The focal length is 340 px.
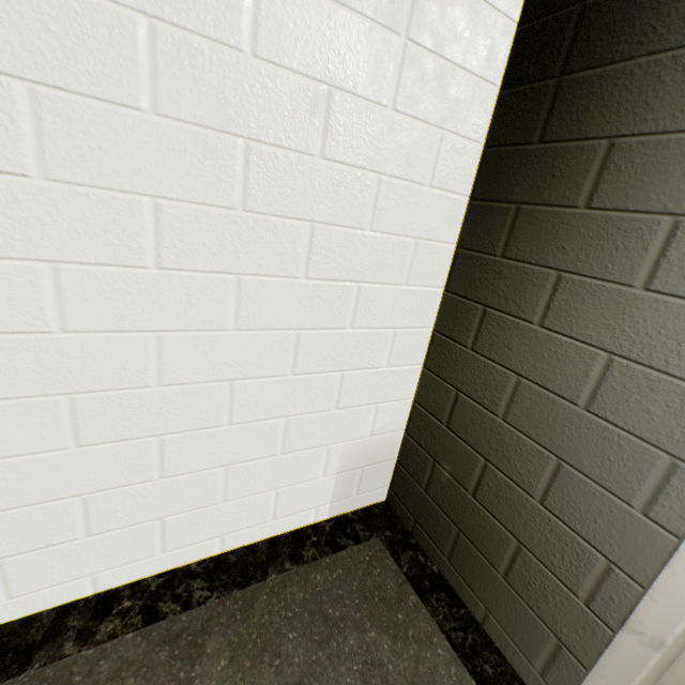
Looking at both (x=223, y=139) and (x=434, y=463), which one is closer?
(x=223, y=139)

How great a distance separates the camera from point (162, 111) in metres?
0.74

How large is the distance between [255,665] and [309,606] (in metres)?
0.23

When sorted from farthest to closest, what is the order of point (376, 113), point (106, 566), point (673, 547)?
point (106, 566)
point (376, 113)
point (673, 547)

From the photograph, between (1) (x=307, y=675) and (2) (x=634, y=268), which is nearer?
(2) (x=634, y=268)

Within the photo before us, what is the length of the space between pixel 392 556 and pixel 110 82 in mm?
1744

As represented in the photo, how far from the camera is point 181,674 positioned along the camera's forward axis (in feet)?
3.22

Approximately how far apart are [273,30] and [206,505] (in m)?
1.40

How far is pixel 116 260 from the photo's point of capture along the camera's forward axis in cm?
81

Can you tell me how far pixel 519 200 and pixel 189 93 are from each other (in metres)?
0.95

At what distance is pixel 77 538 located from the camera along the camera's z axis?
1.03 m

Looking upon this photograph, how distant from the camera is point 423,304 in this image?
1.33 meters

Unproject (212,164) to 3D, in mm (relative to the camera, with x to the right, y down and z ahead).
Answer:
(-313, -429, 824)

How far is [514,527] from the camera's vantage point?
1119 millimetres

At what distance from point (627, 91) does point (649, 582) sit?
117 centimetres

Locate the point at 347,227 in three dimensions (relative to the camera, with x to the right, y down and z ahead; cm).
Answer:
(1, -35, 105)

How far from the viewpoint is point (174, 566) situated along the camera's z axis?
125 centimetres

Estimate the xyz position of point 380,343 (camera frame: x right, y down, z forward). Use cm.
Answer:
(14, 0, 130)

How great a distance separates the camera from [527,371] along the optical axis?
1.06 meters

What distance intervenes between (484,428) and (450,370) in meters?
0.25

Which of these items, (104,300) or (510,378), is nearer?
(104,300)

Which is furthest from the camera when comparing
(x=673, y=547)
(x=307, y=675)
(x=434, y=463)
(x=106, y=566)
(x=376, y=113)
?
(x=434, y=463)

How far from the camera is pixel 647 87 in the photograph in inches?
31.3
